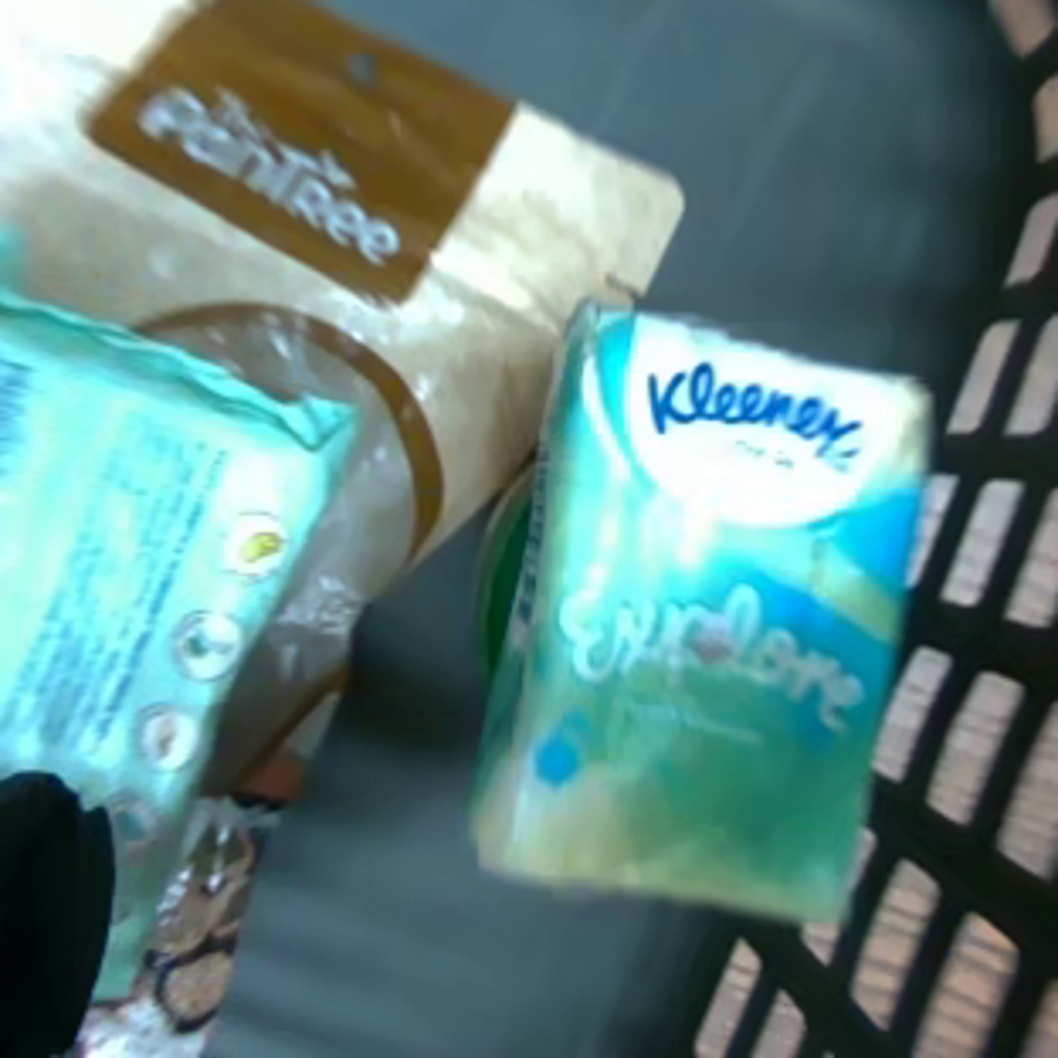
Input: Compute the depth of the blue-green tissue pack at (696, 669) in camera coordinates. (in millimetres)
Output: roughly 146 mm
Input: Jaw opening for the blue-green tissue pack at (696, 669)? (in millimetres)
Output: roughly 52 mm
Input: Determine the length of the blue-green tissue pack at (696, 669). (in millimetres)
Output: roughly 74 mm
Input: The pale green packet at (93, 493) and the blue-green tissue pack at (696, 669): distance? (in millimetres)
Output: roughly 107 mm
